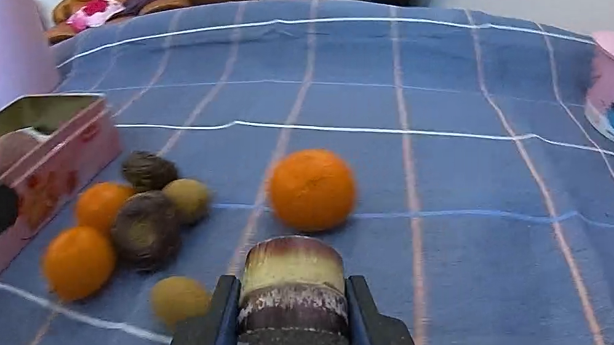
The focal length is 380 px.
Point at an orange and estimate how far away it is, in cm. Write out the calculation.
Pixel: (309, 188)
Endpoints: (267, 190), (355, 190)
Apparent span = 355 - 267 = 88 px
Actual span ≈ 4.5 cm
Distance = focal length × actual span / apparent span = 380 × 4.5 / 88 = 19.4 cm
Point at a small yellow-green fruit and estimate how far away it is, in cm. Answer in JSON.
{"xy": [176, 296], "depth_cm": 14.8}
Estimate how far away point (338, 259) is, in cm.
11.5
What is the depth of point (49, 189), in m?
0.221
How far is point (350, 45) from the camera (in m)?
0.375
